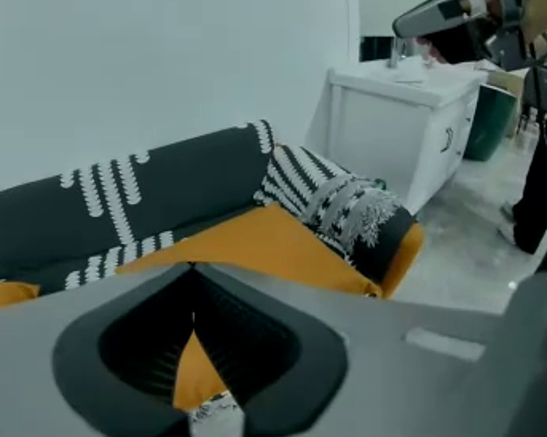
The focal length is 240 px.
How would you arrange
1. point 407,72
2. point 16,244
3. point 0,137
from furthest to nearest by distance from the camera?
point 407,72 > point 16,244 > point 0,137

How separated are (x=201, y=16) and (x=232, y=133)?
1.365 feet

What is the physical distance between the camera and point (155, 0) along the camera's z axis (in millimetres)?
449

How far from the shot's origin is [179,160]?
0.72 metres

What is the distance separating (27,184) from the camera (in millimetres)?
498

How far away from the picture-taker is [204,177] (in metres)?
0.80

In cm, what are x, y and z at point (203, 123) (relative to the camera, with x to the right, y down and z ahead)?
(-23.8, -33.0, 77.1)

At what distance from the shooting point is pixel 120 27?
439 mm

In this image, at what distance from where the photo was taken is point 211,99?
0.74 metres

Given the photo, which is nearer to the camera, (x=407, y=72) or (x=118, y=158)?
(x=118, y=158)

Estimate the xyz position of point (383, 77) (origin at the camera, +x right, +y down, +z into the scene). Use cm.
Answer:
(48.7, -54.2, 88.9)

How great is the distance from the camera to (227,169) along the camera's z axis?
0.84 m

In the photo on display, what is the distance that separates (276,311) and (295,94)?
1.02 m

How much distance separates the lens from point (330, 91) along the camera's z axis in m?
1.05

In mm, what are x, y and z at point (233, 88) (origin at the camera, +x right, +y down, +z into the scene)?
(-125, -457, 763)

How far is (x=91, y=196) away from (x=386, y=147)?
44.61 inches

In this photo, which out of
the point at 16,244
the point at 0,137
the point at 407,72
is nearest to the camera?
the point at 0,137

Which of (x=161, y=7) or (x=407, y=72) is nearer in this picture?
(x=161, y=7)

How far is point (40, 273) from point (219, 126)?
0.82m

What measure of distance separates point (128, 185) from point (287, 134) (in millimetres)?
700

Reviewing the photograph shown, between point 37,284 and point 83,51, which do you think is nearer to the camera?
point 83,51

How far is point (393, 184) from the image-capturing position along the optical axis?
105.8 centimetres

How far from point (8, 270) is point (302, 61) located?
1367mm
